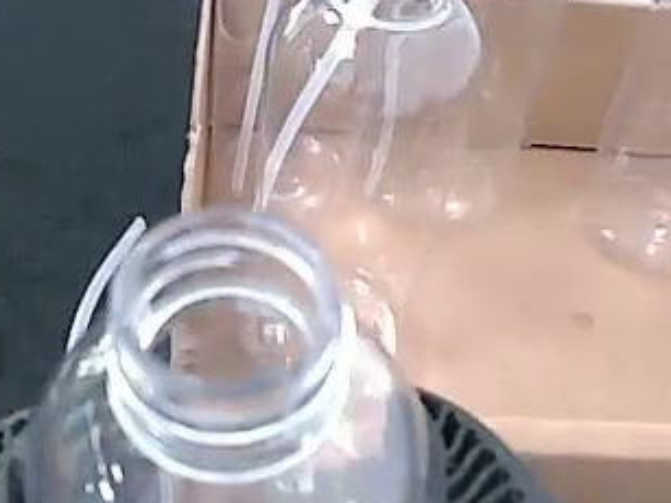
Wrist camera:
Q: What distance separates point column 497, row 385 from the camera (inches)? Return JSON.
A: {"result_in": 9.1}
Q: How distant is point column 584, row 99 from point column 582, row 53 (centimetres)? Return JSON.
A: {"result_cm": 1.5}
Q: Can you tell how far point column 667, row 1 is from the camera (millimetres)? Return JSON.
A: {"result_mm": 236}
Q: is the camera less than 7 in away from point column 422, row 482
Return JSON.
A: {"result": true}
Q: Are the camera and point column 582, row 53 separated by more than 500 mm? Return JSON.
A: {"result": false}
